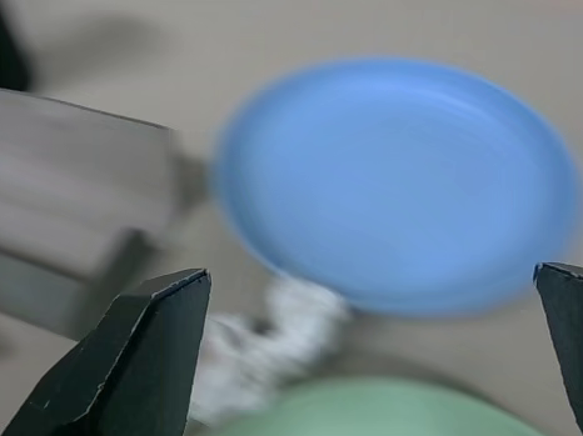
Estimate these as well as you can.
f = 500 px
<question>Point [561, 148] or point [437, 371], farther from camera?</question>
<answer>Point [561, 148]</answer>
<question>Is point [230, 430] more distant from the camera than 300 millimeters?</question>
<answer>Nope</answer>
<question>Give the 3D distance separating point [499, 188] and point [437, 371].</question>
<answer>Around 119 millimeters</answer>
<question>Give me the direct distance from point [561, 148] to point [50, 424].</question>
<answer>Around 289 millimeters</answer>
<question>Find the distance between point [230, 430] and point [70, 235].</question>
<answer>Around 138 millimeters</answer>
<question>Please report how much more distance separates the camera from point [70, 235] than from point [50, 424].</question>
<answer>Around 205 millimeters</answer>
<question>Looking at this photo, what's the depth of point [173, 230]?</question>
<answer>Around 261 millimeters</answer>
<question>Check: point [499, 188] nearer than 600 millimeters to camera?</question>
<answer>Yep</answer>
